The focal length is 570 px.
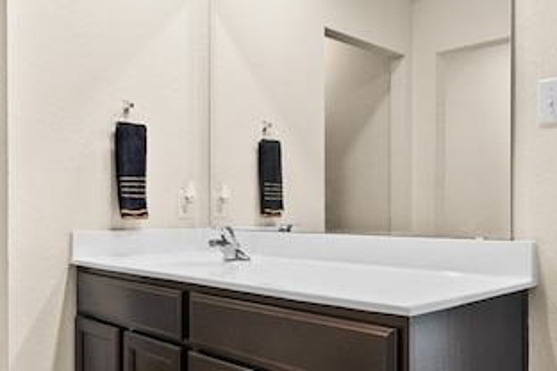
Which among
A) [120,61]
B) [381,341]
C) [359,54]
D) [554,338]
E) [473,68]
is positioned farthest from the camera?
[120,61]

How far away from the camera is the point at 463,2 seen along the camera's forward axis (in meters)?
1.70

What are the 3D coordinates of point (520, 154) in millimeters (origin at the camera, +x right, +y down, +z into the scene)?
(659, -86, 1486)

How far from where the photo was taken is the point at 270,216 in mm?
2362

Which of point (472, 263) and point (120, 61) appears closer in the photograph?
point (472, 263)

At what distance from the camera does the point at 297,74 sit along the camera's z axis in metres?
2.31

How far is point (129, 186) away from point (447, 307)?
1.56m

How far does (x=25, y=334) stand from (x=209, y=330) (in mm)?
923

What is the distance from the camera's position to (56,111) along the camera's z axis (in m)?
2.28

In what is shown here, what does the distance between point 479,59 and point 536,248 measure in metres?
0.59

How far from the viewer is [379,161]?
1.97 meters

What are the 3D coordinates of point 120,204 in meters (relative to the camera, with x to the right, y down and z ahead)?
(-0.61, 0.08, 2.39)

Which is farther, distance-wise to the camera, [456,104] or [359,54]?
[359,54]

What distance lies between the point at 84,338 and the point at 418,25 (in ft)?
5.36

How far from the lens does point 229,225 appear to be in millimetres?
2541

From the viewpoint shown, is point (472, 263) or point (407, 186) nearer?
point (472, 263)

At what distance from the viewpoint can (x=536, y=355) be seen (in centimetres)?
140

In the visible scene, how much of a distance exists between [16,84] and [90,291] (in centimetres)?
78

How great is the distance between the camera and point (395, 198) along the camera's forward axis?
74.5 inches

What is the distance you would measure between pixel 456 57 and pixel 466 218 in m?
0.50

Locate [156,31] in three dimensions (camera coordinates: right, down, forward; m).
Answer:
(-0.50, -0.65, 2.57)

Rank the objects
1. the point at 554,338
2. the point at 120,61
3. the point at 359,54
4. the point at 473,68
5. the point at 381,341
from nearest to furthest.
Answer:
the point at 381,341, the point at 554,338, the point at 473,68, the point at 359,54, the point at 120,61

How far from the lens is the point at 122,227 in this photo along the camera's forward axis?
244cm
